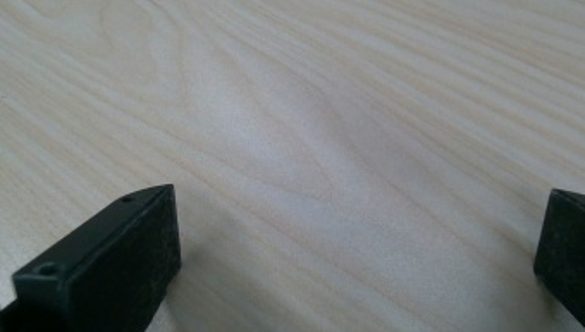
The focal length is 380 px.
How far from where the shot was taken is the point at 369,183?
0.108m

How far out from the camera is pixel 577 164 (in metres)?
0.106

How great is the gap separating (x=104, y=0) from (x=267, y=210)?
0.109 meters

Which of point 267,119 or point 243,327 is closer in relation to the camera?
point 243,327

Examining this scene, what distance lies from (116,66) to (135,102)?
1.8cm

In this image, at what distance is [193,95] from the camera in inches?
4.96

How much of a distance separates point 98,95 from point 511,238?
0.133 meters

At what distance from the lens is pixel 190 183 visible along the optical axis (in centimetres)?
11.1

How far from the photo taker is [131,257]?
0.066 m

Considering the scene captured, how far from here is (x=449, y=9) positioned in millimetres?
139

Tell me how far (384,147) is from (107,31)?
4.26 inches

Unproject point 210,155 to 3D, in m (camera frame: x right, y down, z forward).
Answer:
(-0.024, -0.003, 0.115)

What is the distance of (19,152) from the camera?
0.119 m

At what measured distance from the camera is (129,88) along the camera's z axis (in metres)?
0.128

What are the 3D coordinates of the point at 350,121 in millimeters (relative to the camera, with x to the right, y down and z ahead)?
(18, -14, 118)

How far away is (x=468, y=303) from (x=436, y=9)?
0.107m

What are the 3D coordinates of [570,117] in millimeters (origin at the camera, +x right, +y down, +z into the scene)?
(89, -16, 113)

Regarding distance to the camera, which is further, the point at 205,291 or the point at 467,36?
the point at 467,36

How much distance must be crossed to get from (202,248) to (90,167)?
44mm

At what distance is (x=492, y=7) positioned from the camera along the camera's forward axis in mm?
138
